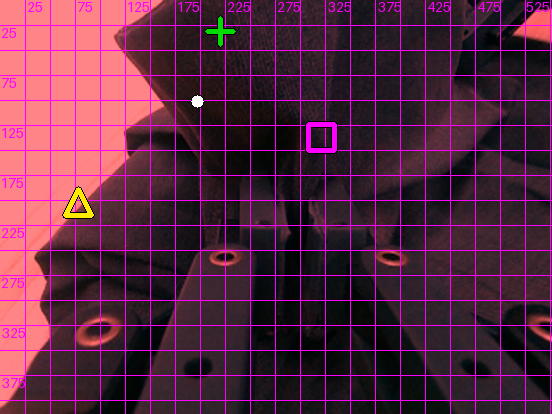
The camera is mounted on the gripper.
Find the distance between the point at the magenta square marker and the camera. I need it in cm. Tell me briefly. 9.9 centimetres or so.
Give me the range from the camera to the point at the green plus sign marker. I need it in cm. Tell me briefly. 8.3 centimetres from the camera.
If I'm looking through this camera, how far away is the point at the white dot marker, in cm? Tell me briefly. 9.3 centimetres, roughly.
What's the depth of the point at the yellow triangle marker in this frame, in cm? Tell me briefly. The camera is 16.7 centimetres from the point at the yellow triangle marker.
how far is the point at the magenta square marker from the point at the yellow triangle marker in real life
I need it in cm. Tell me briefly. About 12.4 centimetres.
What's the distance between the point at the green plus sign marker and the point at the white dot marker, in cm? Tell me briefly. Looks like 1.8 centimetres.
